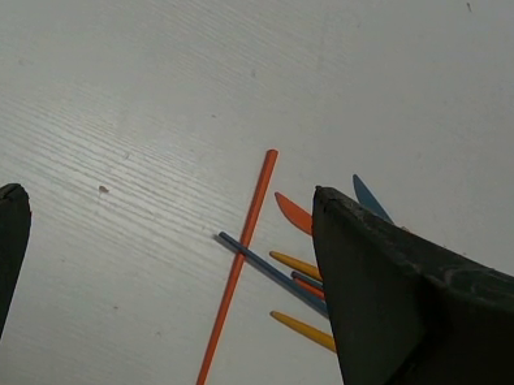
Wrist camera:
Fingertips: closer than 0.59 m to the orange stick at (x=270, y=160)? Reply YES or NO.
YES

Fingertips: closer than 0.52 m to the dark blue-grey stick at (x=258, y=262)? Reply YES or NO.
YES

